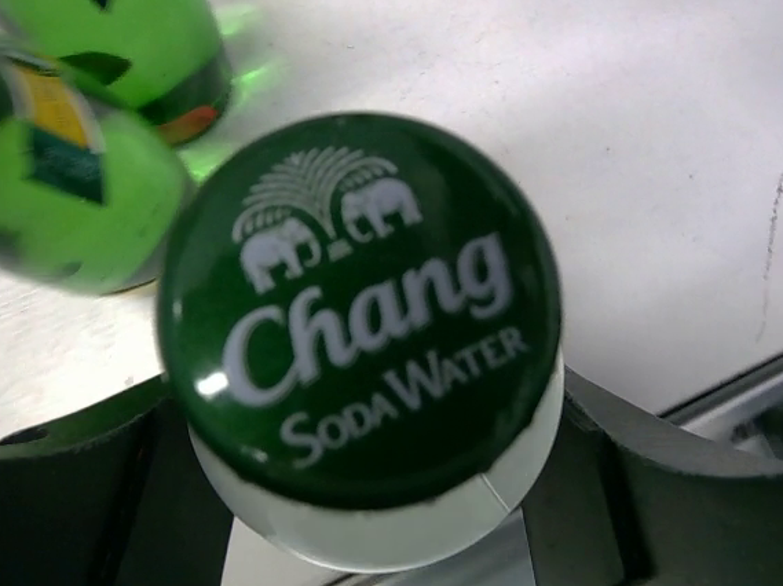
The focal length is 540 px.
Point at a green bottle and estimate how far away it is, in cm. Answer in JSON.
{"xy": [80, 189], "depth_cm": 15.2}
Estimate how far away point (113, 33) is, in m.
0.170
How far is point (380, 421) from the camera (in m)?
0.067
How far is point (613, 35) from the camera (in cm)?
27.1
